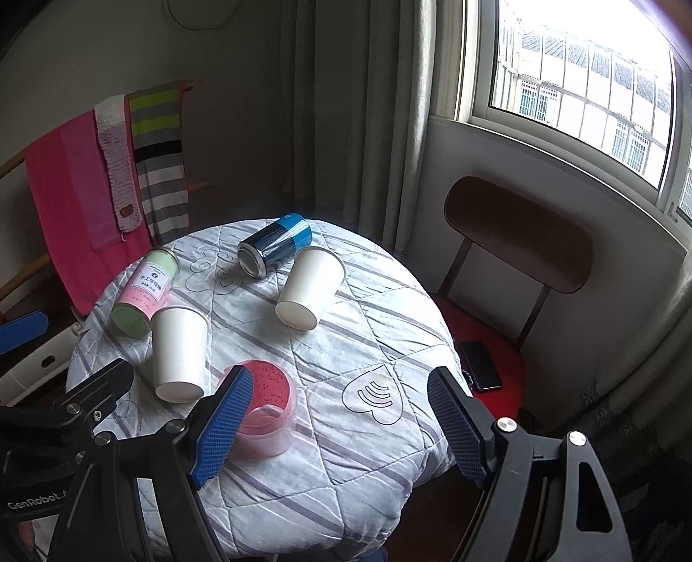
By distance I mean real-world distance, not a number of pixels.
distance from point 246,174 to point 426,404 is roughly 1457 millimeters
Point 436,96 lies at roughly 679 millimeters from the camera.
A string stretched from point 330,188 to point 531,123 would measure 818 millimeters.
In this image, the depth of point 499,403 is roughly 523 millimeters.
